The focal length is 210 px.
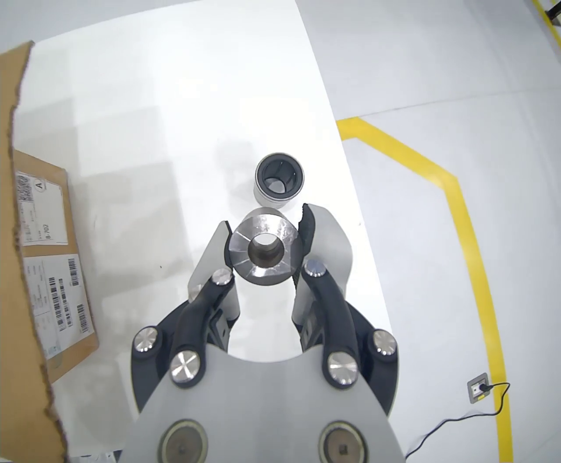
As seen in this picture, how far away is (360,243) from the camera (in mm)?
289

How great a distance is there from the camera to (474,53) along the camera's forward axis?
1.060 metres

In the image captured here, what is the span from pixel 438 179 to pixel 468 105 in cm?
50.4

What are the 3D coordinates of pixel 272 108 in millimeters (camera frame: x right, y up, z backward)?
(0, 161, -291)

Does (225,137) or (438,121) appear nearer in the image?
(225,137)

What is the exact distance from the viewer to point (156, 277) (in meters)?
0.263

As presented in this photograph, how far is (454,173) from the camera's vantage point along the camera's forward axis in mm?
950

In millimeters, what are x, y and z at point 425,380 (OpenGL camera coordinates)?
(681, -698, -846)

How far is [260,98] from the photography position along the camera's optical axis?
0.291 meters

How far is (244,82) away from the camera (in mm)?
290

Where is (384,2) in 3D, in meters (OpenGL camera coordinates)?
(0.635, 1.240, -1.045)

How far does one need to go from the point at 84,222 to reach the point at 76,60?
23.7 cm

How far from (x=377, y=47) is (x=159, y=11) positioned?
116.9 cm

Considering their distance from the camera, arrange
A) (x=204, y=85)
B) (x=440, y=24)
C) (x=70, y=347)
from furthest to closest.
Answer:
(x=440, y=24), (x=204, y=85), (x=70, y=347)

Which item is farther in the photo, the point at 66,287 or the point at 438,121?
the point at 438,121

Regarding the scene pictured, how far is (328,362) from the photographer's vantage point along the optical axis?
0.058 metres

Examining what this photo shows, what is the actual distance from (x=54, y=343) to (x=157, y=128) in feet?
0.883

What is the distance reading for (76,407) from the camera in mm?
239

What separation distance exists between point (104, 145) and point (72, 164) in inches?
1.89

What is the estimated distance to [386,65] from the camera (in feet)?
3.253

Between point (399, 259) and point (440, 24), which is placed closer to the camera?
point (399, 259)

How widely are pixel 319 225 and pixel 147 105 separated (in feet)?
1.012

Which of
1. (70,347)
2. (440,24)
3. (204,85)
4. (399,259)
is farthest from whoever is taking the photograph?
(440,24)
